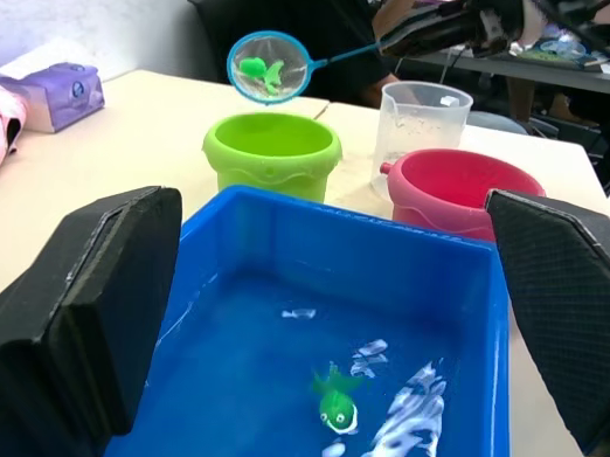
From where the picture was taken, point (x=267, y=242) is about 13 inches away.
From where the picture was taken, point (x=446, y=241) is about 11 inches away.
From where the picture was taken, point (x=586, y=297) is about 3 inches away.
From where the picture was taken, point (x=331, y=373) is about 10 inches away.
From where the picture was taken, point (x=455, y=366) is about 11 inches away.
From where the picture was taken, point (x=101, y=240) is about 3 inches away.
